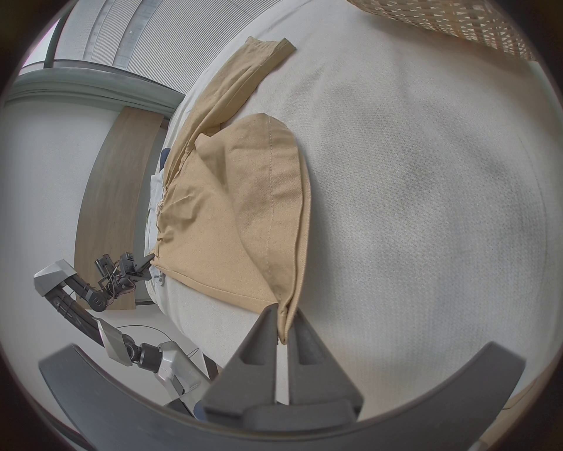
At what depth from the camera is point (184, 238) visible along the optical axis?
0.768 ft

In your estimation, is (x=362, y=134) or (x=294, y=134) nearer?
(x=362, y=134)

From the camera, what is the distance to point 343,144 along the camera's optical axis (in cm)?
9.9

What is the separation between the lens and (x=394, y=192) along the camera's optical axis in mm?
76

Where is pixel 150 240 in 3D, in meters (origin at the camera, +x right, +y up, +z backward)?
(-0.473, -0.053, -0.447)

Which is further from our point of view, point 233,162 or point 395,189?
point 233,162

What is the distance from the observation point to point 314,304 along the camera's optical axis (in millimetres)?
101

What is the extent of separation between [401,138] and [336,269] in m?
0.096

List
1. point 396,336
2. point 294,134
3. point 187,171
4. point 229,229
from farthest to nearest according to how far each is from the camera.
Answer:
point 187,171
point 229,229
point 294,134
point 396,336

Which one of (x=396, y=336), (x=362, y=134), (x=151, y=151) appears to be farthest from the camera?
(x=151, y=151)

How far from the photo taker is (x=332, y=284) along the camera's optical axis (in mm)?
95

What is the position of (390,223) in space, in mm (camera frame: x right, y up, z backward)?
(63, 2, -76)

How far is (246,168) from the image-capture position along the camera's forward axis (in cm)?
10.1

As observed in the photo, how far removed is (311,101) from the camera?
0.394 ft

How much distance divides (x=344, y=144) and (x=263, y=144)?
0.196 feet

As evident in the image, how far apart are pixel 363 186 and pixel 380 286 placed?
0.062 meters

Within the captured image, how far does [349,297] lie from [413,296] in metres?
0.038

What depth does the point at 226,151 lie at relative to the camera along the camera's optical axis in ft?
0.375

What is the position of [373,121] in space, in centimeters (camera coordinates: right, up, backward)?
(6.5, 7.3, -8.4)

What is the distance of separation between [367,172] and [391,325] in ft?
0.312

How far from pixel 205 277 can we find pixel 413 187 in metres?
0.221

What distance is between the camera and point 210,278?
0.171m

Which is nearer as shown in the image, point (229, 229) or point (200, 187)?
point (229, 229)
